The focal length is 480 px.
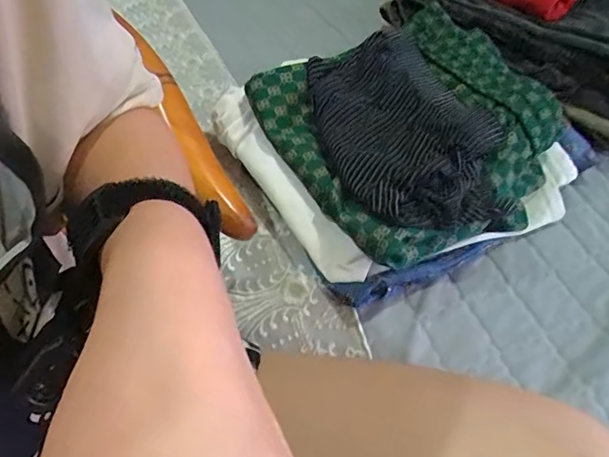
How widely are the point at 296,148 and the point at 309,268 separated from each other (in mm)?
117

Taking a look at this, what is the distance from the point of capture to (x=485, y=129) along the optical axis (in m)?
0.424

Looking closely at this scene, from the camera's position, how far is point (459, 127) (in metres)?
0.433

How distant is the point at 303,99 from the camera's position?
1.619 ft

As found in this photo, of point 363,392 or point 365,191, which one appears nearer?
point 363,392

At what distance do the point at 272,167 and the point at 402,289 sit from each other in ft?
0.573

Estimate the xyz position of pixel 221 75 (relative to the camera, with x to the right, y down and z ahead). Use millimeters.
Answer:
(-110, -203, 632)

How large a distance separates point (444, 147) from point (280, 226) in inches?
6.75

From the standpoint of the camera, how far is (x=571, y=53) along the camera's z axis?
50.6 centimetres

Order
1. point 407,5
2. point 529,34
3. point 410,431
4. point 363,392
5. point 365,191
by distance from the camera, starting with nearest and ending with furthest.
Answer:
point 410,431 < point 363,392 < point 365,191 < point 529,34 < point 407,5

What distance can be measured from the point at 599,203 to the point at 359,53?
0.302 metres

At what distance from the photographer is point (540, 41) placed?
526 mm

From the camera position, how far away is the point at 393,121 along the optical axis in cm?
47.1

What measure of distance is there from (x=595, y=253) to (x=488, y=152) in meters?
0.152

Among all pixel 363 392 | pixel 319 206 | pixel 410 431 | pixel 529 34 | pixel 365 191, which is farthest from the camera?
pixel 529 34

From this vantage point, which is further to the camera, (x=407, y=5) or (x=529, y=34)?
(x=407, y=5)

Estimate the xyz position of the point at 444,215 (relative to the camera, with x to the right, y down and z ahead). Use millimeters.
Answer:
(114, -10, 386)

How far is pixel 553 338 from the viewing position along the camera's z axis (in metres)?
0.403

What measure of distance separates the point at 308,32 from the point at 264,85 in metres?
0.343

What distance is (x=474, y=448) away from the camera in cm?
22.7

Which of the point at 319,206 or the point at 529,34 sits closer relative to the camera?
the point at 319,206

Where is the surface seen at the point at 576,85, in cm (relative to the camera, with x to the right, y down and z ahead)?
(30.2, -16.0, 53.0)

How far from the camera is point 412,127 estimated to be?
1.504 ft
